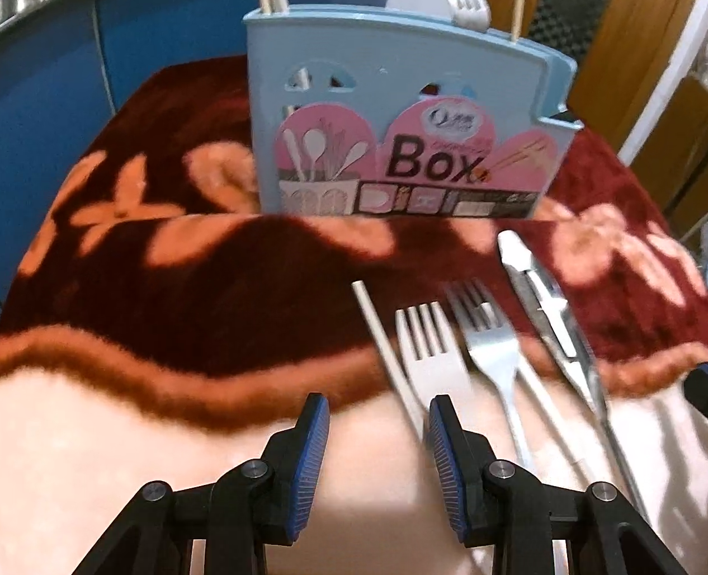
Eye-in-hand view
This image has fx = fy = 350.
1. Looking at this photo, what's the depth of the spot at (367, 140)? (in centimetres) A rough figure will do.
About 16 centimetres.
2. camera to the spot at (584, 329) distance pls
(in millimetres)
Approximately 160 millimetres.
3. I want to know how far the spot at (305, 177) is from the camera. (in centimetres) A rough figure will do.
Looks like 18 centimetres.
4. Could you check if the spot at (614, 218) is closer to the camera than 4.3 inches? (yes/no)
No.
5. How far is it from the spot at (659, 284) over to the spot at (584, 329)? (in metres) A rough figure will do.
The distance is about 0.11 metres.
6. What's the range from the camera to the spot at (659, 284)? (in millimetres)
Looks like 189 millimetres.
